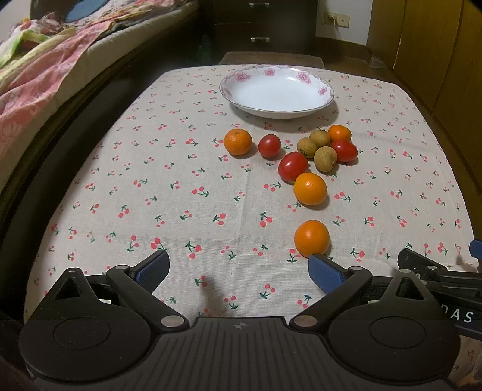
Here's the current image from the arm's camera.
Gust hitting the smaller red tomato near (347, 152) on its centre-facing side: would it move right or left in the photo? right
Would turning the camera right reduce the error in centring the smaller red tomato near (347, 152)? yes
